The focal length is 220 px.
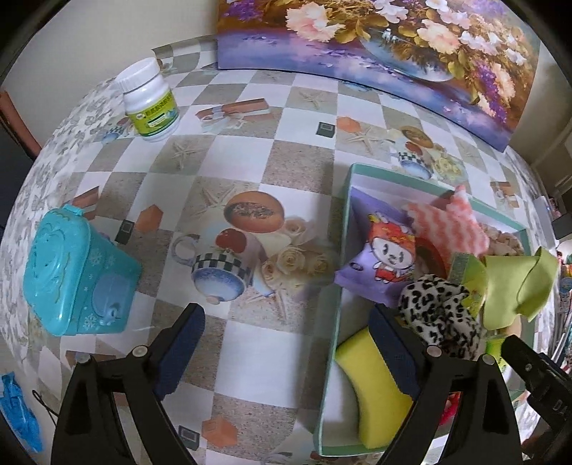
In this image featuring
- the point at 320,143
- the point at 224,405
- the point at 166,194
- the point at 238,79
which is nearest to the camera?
the point at 224,405

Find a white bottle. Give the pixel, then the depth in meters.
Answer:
(150, 100), 0.160 meters

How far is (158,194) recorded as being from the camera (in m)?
0.19

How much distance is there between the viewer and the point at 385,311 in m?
0.10

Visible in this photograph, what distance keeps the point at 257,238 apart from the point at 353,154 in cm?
13.7

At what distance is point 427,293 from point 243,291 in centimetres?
13.0

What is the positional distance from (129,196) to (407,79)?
0.43 m

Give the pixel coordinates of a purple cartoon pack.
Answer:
(382, 250)

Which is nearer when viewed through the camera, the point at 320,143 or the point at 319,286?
the point at 319,286

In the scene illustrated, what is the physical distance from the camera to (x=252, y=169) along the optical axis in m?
0.20

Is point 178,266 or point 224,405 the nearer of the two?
point 224,405

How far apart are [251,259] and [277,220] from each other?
0.04m

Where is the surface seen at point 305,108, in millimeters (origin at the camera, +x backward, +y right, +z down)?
(-237, 25, -174)

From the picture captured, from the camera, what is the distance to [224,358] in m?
0.15

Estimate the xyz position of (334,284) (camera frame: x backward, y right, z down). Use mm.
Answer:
(-168, 39, 31)

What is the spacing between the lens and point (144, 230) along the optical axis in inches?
7.00

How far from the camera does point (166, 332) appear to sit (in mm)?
79

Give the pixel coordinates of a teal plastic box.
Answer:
(78, 272)

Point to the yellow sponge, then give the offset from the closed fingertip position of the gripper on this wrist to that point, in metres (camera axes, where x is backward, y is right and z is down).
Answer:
(371, 386), offset (0.017, 0.057, 0.057)

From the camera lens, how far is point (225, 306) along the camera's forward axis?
0.527ft

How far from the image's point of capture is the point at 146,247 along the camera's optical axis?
0.17 meters
